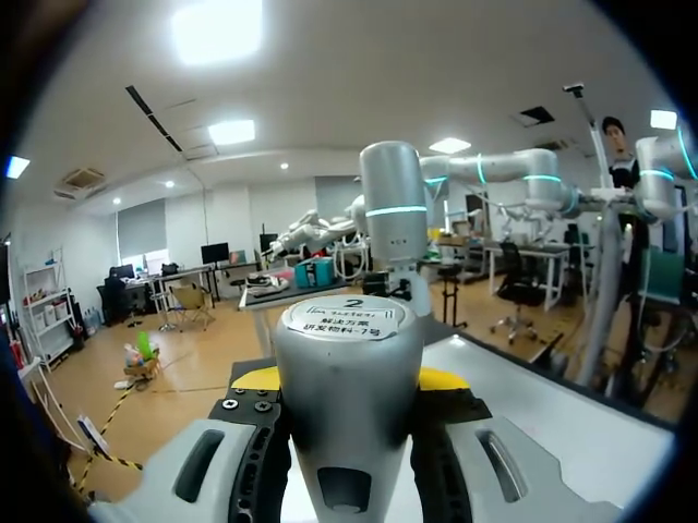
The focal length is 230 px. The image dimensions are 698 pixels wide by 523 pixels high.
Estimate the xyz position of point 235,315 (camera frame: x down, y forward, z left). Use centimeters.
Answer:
(74.6, 336.4, 195.6)

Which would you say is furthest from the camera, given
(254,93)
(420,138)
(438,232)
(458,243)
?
(438,232)

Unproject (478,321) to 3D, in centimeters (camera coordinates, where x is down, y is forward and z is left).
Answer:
(60.1, 234.3, -141.8)

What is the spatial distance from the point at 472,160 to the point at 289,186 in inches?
186.16

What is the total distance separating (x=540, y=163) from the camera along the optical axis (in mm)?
433

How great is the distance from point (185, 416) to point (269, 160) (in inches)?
151.94

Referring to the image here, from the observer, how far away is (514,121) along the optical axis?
2.235 m

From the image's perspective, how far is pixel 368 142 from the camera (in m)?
3.523

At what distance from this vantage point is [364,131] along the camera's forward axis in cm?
308.5

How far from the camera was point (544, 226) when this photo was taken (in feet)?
8.121

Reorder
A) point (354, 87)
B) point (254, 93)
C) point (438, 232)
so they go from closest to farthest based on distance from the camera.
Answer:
point (254, 93), point (354, 87), point (438, 232)

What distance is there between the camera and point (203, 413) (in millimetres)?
1165

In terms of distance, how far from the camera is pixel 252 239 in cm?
451.8

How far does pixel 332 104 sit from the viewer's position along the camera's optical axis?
2207 mm

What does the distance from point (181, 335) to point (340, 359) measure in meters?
3.641

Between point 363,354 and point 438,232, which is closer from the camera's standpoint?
point 363,354

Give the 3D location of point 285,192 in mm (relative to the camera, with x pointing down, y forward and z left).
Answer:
(-1695, 4689, 1521)

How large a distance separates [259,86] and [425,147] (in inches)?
126.20

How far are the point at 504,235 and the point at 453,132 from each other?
72.98 inches

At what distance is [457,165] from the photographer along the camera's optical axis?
0.642 metres

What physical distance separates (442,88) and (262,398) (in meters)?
2.897

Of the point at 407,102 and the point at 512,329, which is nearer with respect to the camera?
the point at 512,329
